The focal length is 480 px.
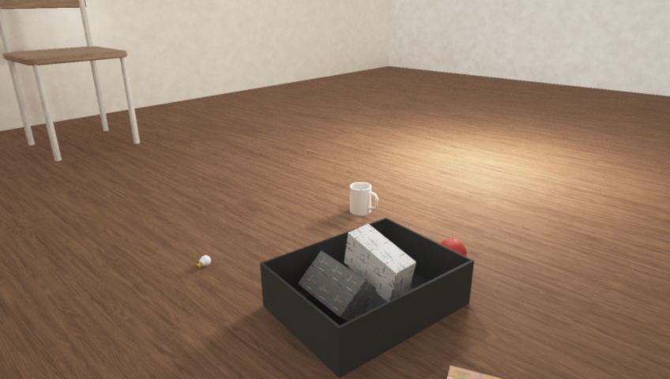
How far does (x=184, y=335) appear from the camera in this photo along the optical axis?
105.7 cm

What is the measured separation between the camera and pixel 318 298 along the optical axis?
110.0 centimetres

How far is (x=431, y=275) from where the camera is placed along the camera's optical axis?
123.4 centimetres

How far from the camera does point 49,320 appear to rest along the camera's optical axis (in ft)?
3.633

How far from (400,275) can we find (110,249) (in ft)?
2.952

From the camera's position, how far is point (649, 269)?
4.254 ft

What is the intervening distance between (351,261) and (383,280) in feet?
0.359

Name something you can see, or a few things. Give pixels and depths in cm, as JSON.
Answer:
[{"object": "box", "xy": [379, 262], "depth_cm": 104.3}, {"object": "mug", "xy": [362, 199], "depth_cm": 160.9}]

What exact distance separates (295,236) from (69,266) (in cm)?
63.9

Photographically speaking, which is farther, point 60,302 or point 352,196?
point 352,196

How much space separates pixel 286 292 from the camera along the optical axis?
1034 mm

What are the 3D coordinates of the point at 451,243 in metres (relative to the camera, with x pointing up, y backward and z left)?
(-0.146, -1.288, -0.315)

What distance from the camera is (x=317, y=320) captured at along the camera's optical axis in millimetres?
951

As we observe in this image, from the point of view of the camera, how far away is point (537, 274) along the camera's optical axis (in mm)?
1278

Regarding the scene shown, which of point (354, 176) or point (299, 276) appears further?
point (354, 176)

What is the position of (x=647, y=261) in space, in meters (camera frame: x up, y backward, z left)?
(-0.202, -1.335, -0.874)

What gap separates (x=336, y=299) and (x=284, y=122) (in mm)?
1921

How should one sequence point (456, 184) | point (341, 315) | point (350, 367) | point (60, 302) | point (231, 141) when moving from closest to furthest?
1. point (350, 367)
2. point (341, 315)
3. point (60, 302)
4. point (456, 184)
5. point (231, 141)
